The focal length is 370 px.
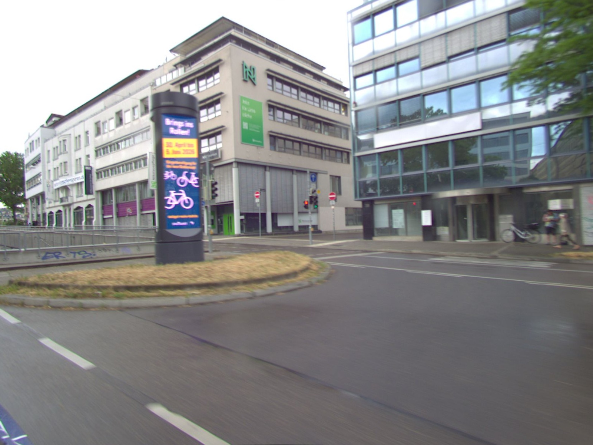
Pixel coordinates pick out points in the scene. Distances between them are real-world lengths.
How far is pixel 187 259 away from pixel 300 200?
30.7m

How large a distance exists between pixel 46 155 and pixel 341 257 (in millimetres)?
67581

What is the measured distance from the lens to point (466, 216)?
23944mm

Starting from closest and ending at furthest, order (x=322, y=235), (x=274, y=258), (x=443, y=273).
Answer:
(x=443, y=273)
(x=274, y=258)
(x=322, y=235)

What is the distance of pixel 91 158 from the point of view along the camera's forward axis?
52.2 m

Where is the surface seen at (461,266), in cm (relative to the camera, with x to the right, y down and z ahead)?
(578, 148, 1319)

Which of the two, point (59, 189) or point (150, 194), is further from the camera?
point (59, 189)

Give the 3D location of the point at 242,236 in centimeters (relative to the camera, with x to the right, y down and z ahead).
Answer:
(-515, 127, 3536)

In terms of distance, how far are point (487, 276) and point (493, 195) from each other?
518 inches

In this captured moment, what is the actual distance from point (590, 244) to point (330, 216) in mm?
27945

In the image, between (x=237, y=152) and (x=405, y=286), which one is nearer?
(x=405, y=286)

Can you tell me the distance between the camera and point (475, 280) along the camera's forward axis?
9548 millimetres

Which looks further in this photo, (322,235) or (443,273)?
(322,235)

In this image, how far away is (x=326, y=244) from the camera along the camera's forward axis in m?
25.1

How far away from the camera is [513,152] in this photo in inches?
974

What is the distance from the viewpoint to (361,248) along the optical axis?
70.5 feet

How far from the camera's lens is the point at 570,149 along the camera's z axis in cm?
2297

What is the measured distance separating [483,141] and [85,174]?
50.3 meters

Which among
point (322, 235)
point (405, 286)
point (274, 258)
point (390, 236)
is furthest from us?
point (322, 235)

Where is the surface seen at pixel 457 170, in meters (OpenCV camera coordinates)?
(9.37, -2.95, 21.92)

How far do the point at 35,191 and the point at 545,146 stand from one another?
78.7m

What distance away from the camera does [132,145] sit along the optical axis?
44.6 metres

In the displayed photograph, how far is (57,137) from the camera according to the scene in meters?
65.3
